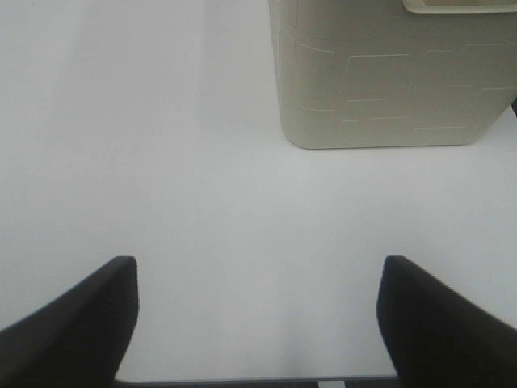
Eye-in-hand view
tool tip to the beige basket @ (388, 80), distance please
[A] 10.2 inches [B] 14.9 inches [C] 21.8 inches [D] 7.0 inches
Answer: [A] 10.2 inches
